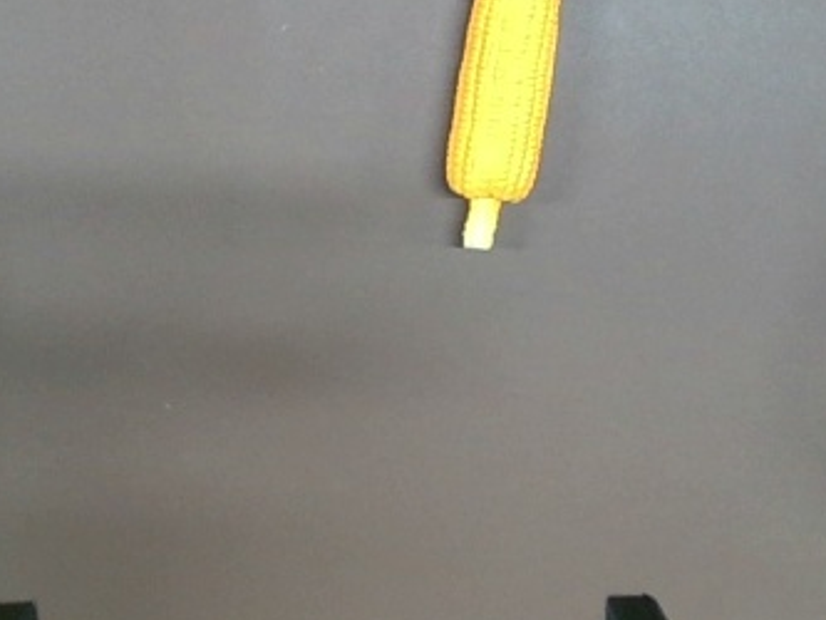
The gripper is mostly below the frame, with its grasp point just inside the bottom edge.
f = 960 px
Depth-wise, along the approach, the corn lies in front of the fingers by 13.9 in.
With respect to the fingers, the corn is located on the right.
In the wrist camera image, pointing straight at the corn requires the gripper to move up.
